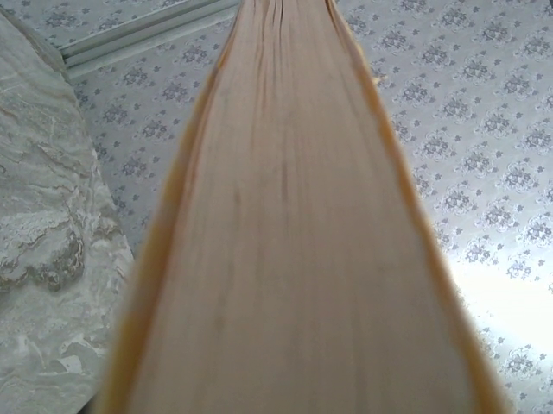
What's the z-distance of point (92, 339) from the camera?
[a] 9.2 centimetres
[b] 4.3 centimetres
[c] 42.4 centimetres
[d] 19.8 centimetres
[c] 42.4 centimetres

Camera-wise, point (45, 332) or point (530, 385), which is closer?
[a] point (45, 332)
[b] point (530, 385)
[a] point (45, 332)

For this image, determine the depth of point (3, 314).
[a] 61.9 centimetres
[b] 16.2 centimetres
[c] 31.7 centimetres
[d] 8.3 centimetres
[c] 31.7 centimetres

Depth order question: does point (93, 56) come after point (27, 359) going away from the camera?
[a] No
[b] Yes
[b] Yes

At what distance from the camera does point (124, 146) appear?
[a] 216.3 centimetres
[b] 121.7 centimetres
[c] 384.3 centimetres
[d] 68.5 centimetres
[d] 68.5 centimetres

